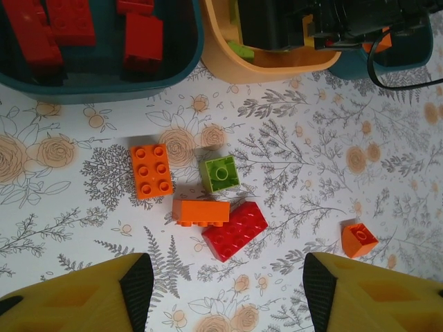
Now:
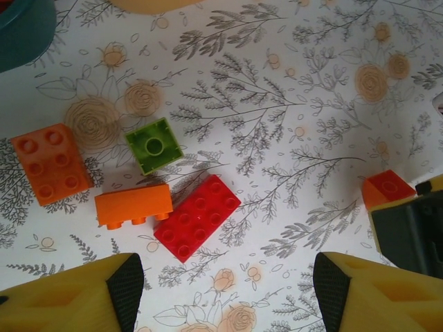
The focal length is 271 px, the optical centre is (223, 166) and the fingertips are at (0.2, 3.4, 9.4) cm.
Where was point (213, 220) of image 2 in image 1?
[249, 234]
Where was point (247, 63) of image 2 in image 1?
[282, 129]
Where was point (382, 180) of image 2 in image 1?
[356, 230]
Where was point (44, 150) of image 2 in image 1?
[151, 159]
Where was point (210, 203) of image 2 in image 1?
[249, 221]
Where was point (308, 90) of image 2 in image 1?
[317, 156]
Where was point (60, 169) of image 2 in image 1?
[159, 176]
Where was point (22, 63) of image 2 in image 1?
[142, 96]
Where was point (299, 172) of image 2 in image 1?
[303, 212]
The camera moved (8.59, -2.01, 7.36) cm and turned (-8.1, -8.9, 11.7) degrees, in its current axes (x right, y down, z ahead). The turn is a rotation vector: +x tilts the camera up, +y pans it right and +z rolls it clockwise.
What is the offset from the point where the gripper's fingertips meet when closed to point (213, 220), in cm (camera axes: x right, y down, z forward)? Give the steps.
In image 1: (249, 234)
Lens distortion: small
Without the rotation = (249, 234) rotated by (8.1, 8.9, -11.7) degrees = (301, 185)
Shift in x = 301 − 213 = 88 px
Pixels from centre = 301 − 223 = 78 px
Depth = (focal length × move right − pixels from centre × move ahead) / shift = (271 × 8.59 − 78 × 7.36) / 88 = (2327.89 − 574.08) / 88 = 1753.81 / 88 = 19.9 cm
Right of the camera = (x − centre x) × depth / focal length = (213 − 223) × 19.9 / 271 = -0.7 cm
Down from the camera = (y − centre y) × depth / focal length = (220 − 166) × 19.9 / 271 = 4.0 cm
Offset = (right, down, depth) − fingertips = (-0.7, 4.0, 19.9) − (0.2, 3.4, 9.4) = (-0.9, 0.6, 10.5) cm
Between the fingers? no
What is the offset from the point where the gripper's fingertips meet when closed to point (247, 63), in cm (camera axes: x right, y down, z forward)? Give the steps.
In image 1: (282, 129)
Lens distortion: small
Without the rotation = (282, 129) rotated by (8.1, 8.9, -11.7) degrees = (317, 70)
Shift in x = 317 − 247 = 70 px
Pixels from centre = 317 − 223 = 94 px
Depth = (focal length × move right − pixels from centre × move ahead) / shift = (271 × 8.59 − 94 × 7.36) / 70 = (2327.89 − 691.84) / 70 = 1636.05 / 70 = 23.4 cm
Right of the camera = (x − centre x) × depth / focal length = (247 − 223) × 23.4 / 271 = 2.1 cm
Down from the camera = (y − centre y) × depth / focal length = (63 − 166) × 23.4 / 271 = -8.9 cm
Offset = (right, down, depth) − fingertips = (2.1, -8.9, 23.4) − (0.2, 3.4, 9.4) = (1.9, -12.3, 14.0) cm
Between the fingers? no
